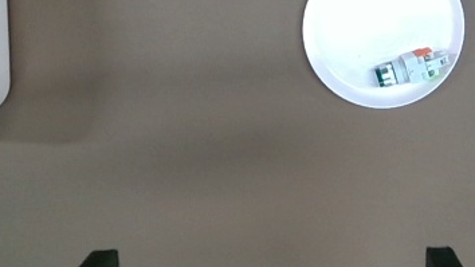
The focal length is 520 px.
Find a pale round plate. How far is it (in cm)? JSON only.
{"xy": [383, 6], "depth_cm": 59.8}
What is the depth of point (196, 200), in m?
0.660
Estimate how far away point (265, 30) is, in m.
0.618
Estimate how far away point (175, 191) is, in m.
0.660
